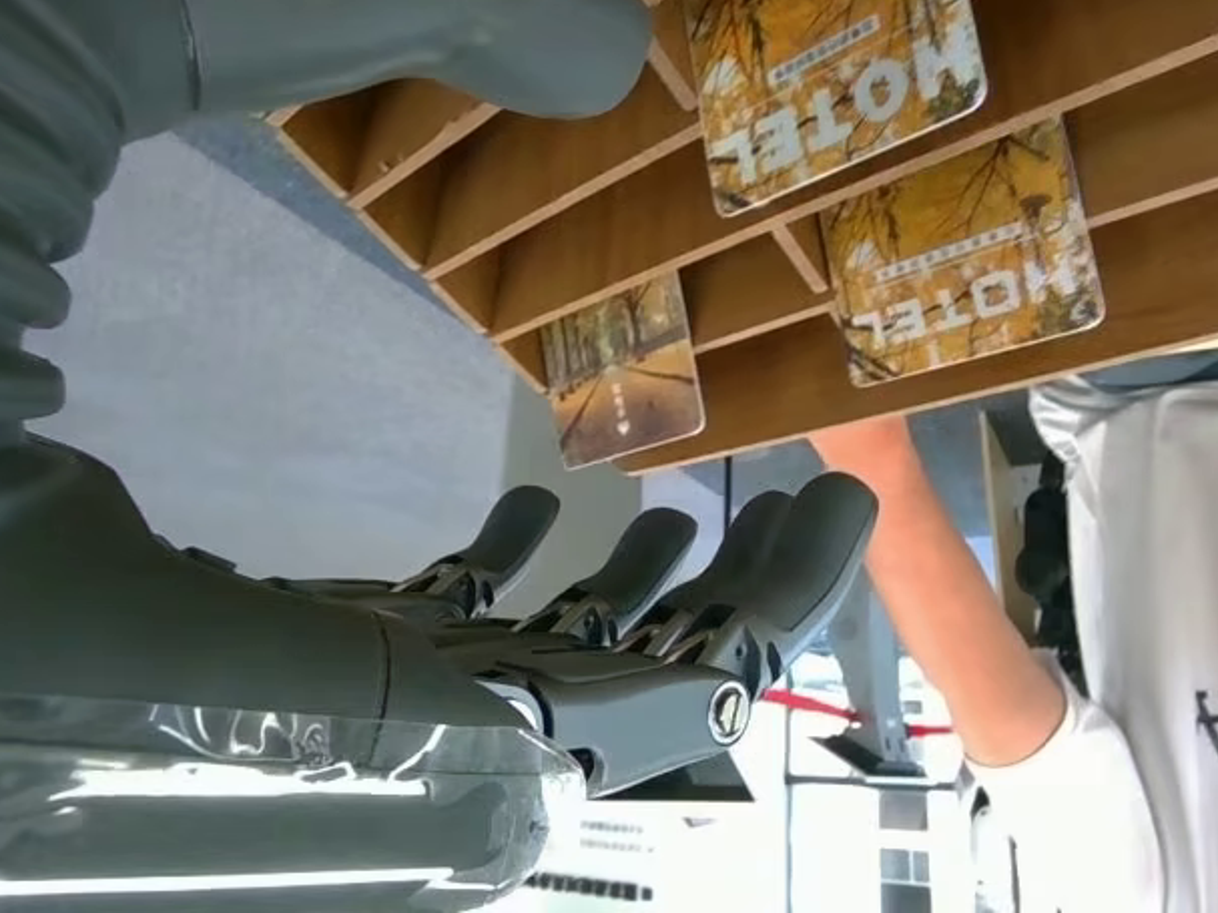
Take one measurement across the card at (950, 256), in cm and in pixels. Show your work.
True span ≈ 4.6 cm
Opposite edges: (836, 286), (1084, 221)
Apparent span = sqrt((1084 - 836)^2 + (286 - 221)^2) = 256 px
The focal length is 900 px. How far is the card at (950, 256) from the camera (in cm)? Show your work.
Distance from the camera = focal length * true span / apparent span = 900 * 4.6 / 256 = 16.2 cm
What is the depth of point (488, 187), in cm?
20.0
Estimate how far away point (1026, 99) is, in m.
0.147
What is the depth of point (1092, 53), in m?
0.142
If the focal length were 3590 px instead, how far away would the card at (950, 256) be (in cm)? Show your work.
Distance from the camera = focal length * true span / apparent span = 3590 * 4.6 / 256 = 64.5 cm
